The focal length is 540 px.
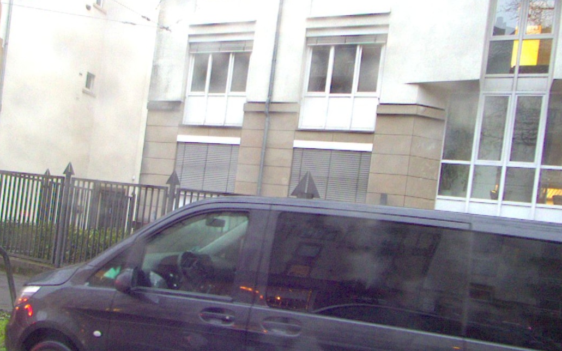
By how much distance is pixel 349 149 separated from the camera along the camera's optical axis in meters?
14.5

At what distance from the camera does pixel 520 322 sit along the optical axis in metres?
2.72

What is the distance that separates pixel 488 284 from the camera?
280cm

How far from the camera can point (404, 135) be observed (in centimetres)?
1402

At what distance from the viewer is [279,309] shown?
3.18 metres

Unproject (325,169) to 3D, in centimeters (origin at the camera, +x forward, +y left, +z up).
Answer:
(1468, -115, 14)

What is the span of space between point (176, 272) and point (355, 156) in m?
10.8

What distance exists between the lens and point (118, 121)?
24.7 metres

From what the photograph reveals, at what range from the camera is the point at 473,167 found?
13946 millimetres

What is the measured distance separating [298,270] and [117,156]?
22606 mm

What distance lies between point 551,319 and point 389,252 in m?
0.83

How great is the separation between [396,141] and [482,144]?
2.60 m

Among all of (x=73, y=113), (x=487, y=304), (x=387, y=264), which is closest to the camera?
(x=487, y=304)

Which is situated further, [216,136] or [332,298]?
[216,136]

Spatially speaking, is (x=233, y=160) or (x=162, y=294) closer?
(x=162, y=294)

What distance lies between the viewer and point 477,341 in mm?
2787

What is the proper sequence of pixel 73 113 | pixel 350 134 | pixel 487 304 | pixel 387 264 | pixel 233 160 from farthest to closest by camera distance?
pixel 73 113 > pixel 233 160 > pixel 350 134 > pixel 387 264 > pixel 487 304

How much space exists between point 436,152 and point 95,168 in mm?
16495

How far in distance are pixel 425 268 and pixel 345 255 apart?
44cm

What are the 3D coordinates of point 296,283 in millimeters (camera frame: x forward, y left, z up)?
(3182, -89, -620)

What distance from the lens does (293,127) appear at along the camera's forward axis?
15.1 m

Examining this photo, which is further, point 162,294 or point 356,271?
point 162,294

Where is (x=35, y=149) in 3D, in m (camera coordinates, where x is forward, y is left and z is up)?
(21.77, 10.29, 1.08)
